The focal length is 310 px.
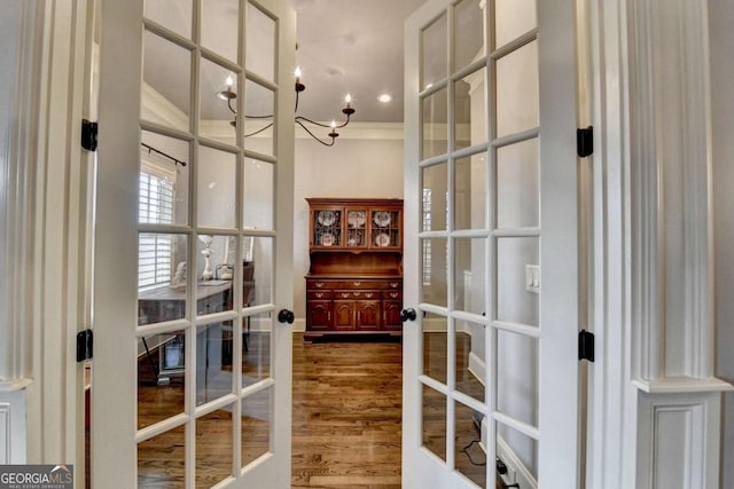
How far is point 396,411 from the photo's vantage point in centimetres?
243

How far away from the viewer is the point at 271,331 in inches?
55.0

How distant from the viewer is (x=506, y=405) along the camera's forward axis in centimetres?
119

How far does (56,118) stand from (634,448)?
1781mm

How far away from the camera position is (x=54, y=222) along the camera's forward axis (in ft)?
2.85

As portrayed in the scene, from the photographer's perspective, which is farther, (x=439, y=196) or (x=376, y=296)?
(x=376, y=296)

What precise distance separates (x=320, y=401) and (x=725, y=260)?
2.51 meters

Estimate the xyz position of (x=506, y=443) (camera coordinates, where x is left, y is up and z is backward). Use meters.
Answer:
(-0.53, -0.77, -1.21)

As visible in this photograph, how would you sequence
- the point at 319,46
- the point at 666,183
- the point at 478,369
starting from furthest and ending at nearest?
the point at 319,46
the point at 478,369
the point at 666,183

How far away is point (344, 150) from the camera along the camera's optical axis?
15.5 feet

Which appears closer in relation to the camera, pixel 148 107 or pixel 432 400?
pixel 148 107

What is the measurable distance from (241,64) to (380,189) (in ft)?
11.6

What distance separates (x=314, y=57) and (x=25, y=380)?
300 centimetres

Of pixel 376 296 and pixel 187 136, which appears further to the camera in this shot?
pixel 376 296

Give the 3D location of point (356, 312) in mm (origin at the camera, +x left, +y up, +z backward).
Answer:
(145, -903, -4199)

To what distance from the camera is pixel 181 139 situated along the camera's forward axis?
1157 millimetres

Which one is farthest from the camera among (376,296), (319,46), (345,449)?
(376,296)

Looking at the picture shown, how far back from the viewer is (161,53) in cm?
110

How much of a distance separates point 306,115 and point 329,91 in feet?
2.49

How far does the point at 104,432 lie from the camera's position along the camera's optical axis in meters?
0.96

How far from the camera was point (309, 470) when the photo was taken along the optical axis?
5.84 ft

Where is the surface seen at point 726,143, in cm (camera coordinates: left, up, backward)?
(-101, 28, -88)

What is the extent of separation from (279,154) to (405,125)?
62cm
